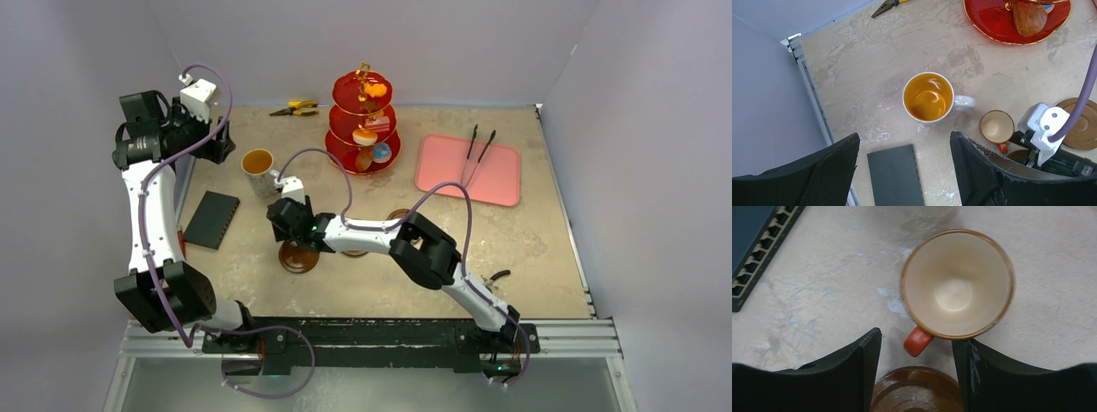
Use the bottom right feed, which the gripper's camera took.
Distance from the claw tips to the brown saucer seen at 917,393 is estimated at 5 cm.
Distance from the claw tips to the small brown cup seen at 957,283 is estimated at 6 cm.
